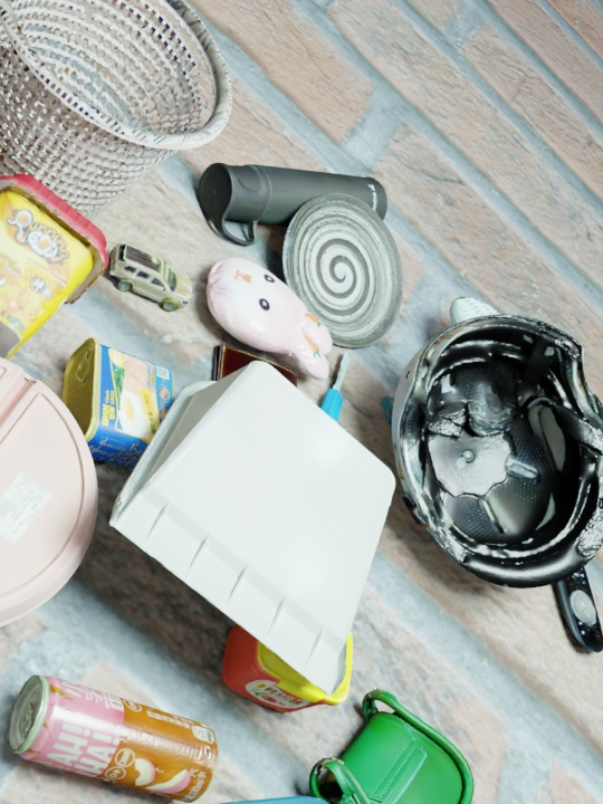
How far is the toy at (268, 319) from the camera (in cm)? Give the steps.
Opposite edges: (206, 276), (332, 366)
Physical size across the view: about 15.9 cm
Size in the image = sqrt((332 - 206)^2 + (366 - 276)^2) = 155 px
Focal length: about 1020 px
Depth = focal length * physical size / size in the image = 1020 * 15.9 / 155 = 104.6 cm
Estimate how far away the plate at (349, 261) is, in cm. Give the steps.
Opposite edges: (343, 193), (343, 348)
Physical size across the view: about 17.6 cm
Size in the image = 348 - 193 = 155 px
Depth = focal length * physical size / size in the image = 1020 * 17.6 / 155 = 115.8 cm
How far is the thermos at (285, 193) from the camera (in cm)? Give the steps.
Opposite edges: (197, 200), (387, 210)
Physical size across the view: about 21.9 cm
Size in the image = sqrt((387 - 197)^2 + (210 - 200)^2) = 190 px
Depth = focal length * physical size / size in the image = 1020 * 21.9 / 190 = 117.6 cm
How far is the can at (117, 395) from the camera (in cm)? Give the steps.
Opposite edges: (139, 358), (97, 462)
Physical size across the view: about 9.7 cm
Size in the image = sqrt((139 - 97)^2 + (462 - 358)^2) = 112 px
Depth = focal length * physical size / size in the image = 1020 * 9.7 / 112 = 88.3 cm
